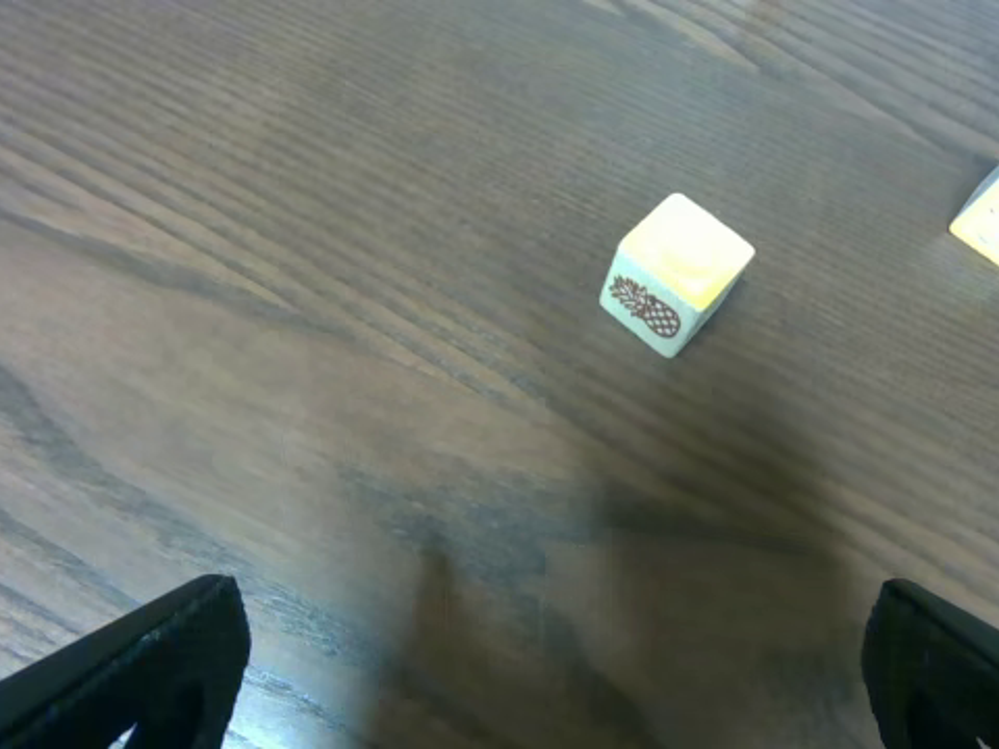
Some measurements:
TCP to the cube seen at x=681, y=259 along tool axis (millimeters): 108
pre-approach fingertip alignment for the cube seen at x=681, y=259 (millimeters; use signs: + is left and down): (-36, -20)
